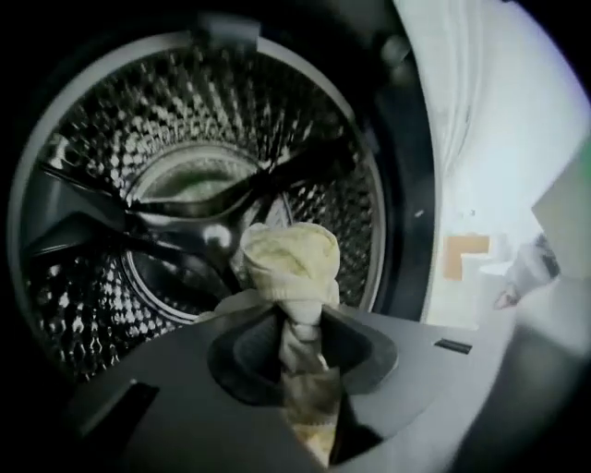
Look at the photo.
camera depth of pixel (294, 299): 8.7cm
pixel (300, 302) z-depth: 8.6cm
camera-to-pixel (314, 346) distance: 8.4cm
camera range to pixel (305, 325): 8.6cm
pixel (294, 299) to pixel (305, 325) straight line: 2.2cm
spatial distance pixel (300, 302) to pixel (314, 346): 3.8cm
